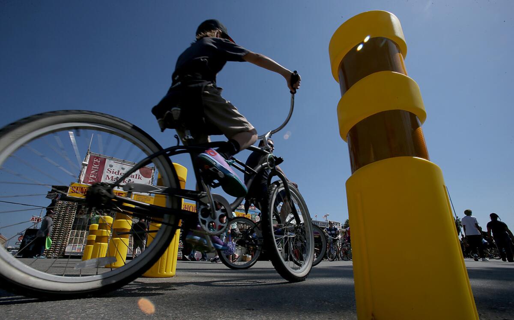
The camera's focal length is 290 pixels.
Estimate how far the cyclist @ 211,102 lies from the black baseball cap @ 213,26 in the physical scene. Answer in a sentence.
From the black baseball cap @ 213,26 to the cyclist @ 211,102 it is 1.9 ft.
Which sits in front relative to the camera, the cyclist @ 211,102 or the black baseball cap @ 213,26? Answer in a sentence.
Comparing the cyclist @ 211,102 with the black baseball cap @ 213,26, the nearer to the camera is the cyclist.
